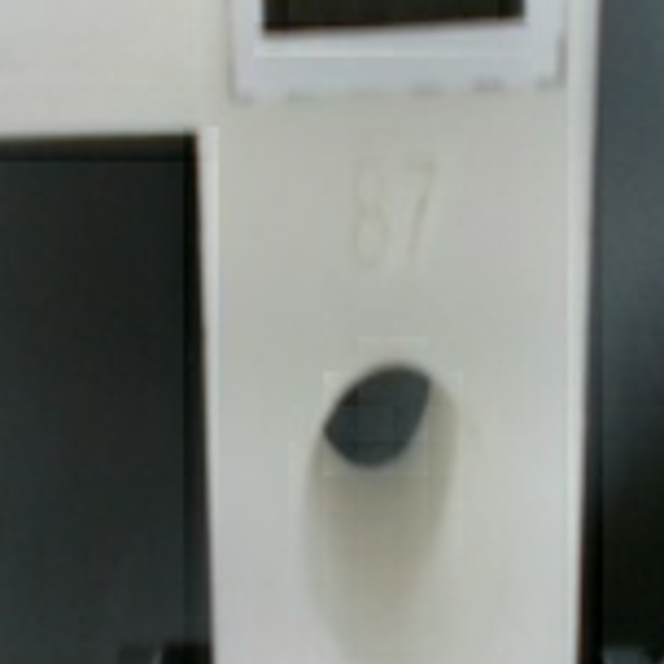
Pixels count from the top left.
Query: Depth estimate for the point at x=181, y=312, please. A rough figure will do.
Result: 0.14 meters or so.
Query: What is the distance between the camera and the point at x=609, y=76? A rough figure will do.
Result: 0.13 meters.
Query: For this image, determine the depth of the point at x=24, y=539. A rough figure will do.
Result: It's about 0.14 meters away.
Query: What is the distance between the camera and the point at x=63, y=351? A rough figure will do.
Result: It's roughly 0.13 meters from the lens.
